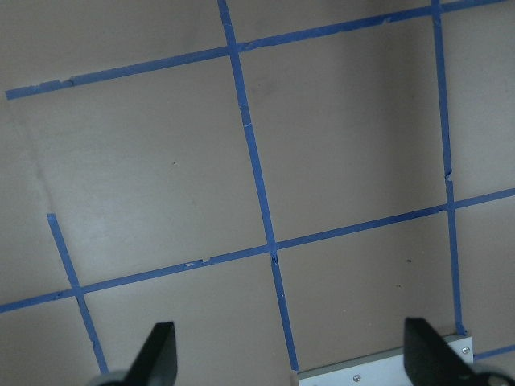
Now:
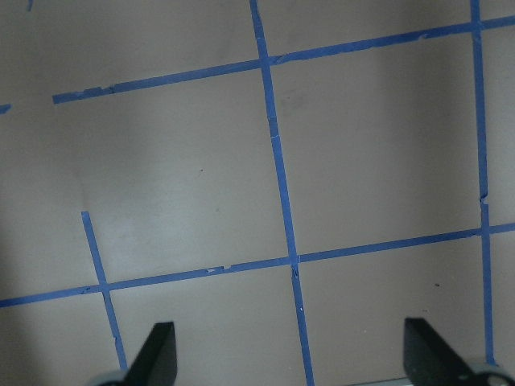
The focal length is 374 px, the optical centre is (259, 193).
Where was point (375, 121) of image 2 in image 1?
[345, 106]
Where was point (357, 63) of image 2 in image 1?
[325, 48]
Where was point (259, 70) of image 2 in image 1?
[228, 57]
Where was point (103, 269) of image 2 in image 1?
[75, 272]
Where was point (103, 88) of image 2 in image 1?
[62, 81]
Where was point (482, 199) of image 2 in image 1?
[447, 177]
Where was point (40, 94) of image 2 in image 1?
out of view
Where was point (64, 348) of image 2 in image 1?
[38, 358]
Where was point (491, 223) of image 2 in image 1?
[455, 199]
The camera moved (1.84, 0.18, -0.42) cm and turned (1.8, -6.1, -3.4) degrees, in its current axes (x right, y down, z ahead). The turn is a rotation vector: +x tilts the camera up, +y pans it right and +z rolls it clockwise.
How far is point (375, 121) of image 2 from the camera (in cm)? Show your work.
Match in image 1: (345, 106)
Lens distortion: small
Without the rotation = (345, 106) rotated by (-1.8, 6.1, 3.4) degrees = (392, 122)
Shift in x = 392 - 375 = 17 px
Pixels from centre = 392 - 259 = 133 px
Depth = (focal length * move right - pixels from centre * move ahead) / shift = (374 * 1.84 - 133 * (-0.42)) / 17 = (688.16 - (-55.86)) / 17 = 744.02 / 17 = 43.8 cm
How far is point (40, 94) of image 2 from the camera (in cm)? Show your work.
Match in image 1: out of view, so can't triangulate
Depth: about 43.2 cm
